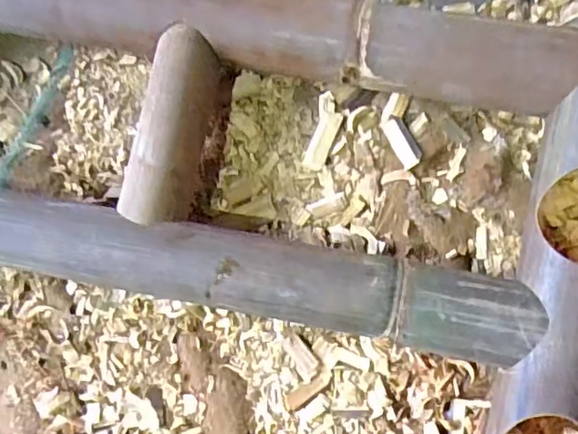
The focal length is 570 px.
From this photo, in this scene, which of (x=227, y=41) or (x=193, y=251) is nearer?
(x=193, y=251)

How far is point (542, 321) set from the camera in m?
0.40

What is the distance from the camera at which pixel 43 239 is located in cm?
46.3

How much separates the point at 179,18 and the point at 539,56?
290mm

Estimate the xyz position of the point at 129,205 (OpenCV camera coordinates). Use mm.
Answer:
(-128, -8, 471)

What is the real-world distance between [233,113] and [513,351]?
12.60 inches

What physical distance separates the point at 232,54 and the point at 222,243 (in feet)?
0.54

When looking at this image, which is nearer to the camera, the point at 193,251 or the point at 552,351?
the point at 552,351

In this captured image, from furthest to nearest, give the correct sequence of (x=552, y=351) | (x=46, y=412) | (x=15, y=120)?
1. (x=15, y=120)
2. (x=46, y=412)
3. (x=552, y=351)

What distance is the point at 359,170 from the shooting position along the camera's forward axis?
50.9cm

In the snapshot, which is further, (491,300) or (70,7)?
(70,7)

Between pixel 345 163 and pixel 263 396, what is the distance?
0.22m

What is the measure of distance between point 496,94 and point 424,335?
20.4 centimetres

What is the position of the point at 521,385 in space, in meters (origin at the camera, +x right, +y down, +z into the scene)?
(0.170, 0.122, 0.390)

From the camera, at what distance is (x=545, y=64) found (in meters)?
0.44

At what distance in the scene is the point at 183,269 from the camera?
44.2cm

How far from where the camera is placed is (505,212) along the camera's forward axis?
0.48 meters

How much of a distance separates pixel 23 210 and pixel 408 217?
0.32 m

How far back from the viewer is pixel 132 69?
0.57 m

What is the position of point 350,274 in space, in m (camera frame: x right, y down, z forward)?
(0.047, 0.044, 0.424)

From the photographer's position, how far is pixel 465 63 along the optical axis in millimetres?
455

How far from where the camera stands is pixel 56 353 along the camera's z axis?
0.51 metres

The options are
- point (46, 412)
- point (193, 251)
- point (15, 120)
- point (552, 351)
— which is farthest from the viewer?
point (15, 120)
